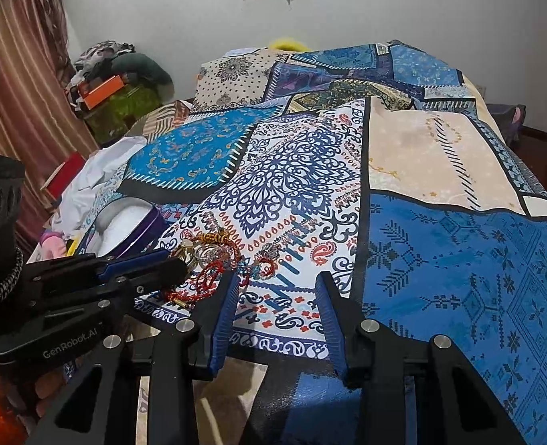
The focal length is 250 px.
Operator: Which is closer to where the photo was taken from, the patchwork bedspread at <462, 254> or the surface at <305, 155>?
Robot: When the patchwork bedspread at <462, 254> and the surface at <305, 155> are compared by distance to the camera, the closer is the patchwork bedspread at <462, 254>.
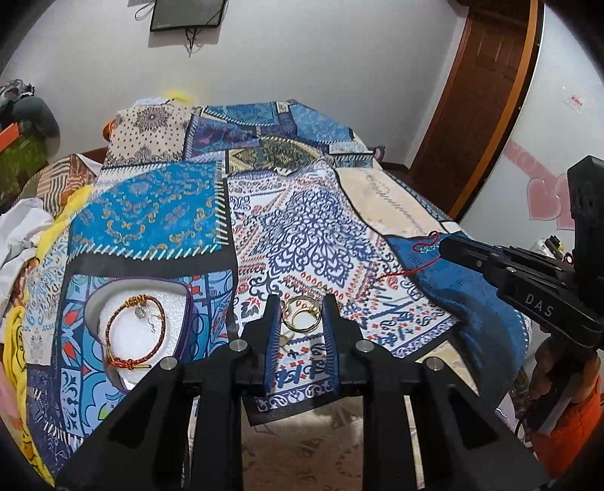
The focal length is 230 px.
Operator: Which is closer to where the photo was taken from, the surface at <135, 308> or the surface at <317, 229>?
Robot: When the surface at <135, 308> and the surface at <317, 229> are compared by distance to the camera, the closer is the surface at <135, 308>.
